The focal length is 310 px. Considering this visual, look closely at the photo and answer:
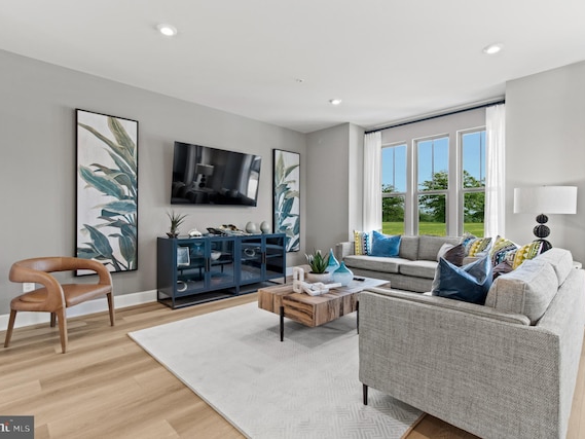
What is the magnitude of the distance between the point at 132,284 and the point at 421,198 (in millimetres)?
4316

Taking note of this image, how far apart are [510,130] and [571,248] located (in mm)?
1430

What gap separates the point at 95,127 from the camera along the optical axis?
341 centimetres

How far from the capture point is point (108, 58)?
3.07 meters

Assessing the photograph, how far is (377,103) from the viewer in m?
4.32

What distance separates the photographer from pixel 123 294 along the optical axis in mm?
3666

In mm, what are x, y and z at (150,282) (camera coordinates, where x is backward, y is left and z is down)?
(-3883, 1779, 788)

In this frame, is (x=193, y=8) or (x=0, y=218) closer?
(x=193, y=8)

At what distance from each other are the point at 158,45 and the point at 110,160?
1.42 m

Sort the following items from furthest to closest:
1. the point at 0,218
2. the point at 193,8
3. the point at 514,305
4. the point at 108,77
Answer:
the point at 108,77 → the point at 0,218 → the point at 193,8 → the point at 514,305

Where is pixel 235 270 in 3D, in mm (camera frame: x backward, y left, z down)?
(-4225, 771, 703)

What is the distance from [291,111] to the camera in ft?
15.3

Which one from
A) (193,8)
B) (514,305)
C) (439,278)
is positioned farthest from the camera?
(193,8)

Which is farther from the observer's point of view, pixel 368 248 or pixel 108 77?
pixel 368 248

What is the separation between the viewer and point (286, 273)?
521cm

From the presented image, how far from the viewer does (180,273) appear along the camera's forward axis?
3718mm

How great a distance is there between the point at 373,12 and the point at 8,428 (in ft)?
11.4

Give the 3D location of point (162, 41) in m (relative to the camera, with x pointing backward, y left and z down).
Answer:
(-2.77, 1.16, -1.59)

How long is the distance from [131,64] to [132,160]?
3.46 ft

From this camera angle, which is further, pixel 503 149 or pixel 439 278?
pixel 503 149

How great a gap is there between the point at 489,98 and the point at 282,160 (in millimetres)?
3125

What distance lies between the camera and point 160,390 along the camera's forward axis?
195 centimetres

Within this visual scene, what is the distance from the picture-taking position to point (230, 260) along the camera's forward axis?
13.7 ft
